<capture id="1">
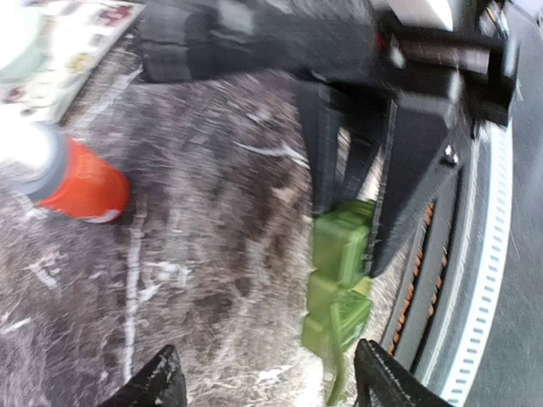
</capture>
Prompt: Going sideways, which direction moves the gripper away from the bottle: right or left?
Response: right

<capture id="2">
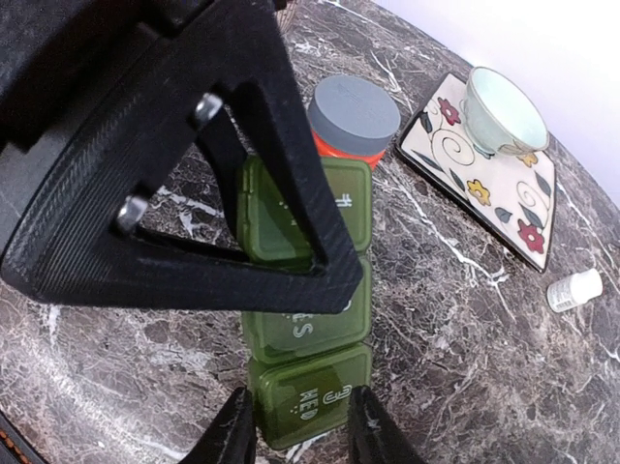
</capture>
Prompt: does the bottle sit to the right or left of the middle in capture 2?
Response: right

